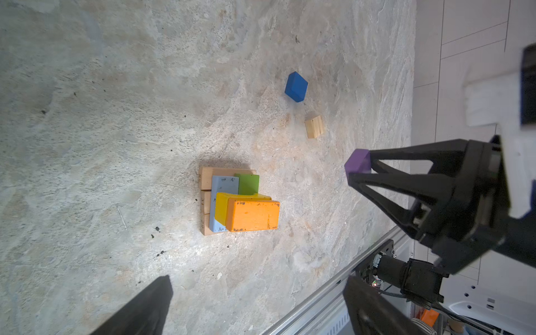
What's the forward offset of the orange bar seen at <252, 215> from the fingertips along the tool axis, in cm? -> 9.1
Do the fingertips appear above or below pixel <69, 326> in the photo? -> above
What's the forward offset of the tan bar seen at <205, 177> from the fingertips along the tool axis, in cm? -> 13.4
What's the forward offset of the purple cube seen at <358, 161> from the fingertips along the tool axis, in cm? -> 12.4
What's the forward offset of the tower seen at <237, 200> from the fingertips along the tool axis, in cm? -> 8.9
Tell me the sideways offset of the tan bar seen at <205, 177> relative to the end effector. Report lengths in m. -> 0.059 to the left
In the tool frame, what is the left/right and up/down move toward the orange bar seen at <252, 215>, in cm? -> 0.4 to the left, then 2.7 down
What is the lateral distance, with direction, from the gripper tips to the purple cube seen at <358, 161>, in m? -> 0.109 to the right
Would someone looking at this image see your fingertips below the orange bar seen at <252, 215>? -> yes
